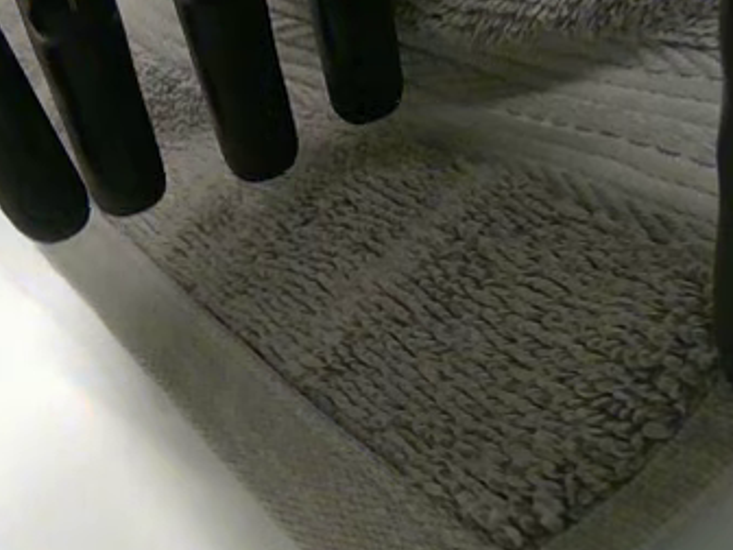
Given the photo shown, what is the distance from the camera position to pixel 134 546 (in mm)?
179

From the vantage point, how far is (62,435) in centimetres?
21.2

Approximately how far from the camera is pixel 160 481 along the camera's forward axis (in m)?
0.187

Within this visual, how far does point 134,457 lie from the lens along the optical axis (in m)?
0.196
